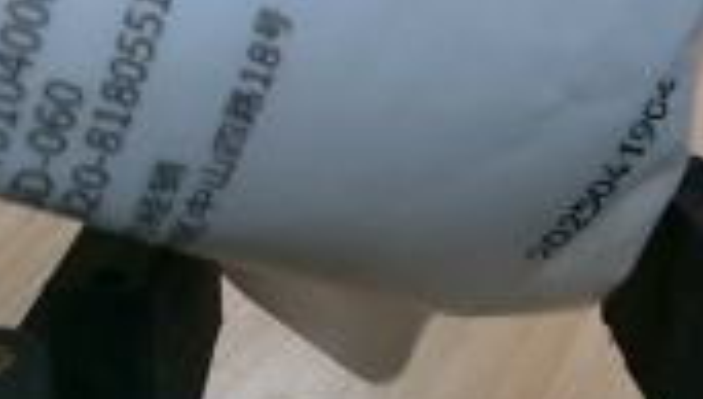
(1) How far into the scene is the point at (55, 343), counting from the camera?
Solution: 0.071 meters
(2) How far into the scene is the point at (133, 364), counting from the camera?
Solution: 0.073 meters
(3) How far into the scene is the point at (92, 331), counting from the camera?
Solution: 0.071 meters
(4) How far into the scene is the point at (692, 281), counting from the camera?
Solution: 0.082 meters
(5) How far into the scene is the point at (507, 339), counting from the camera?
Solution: 0.187 meters
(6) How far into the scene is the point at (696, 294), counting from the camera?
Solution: 0.081 meters
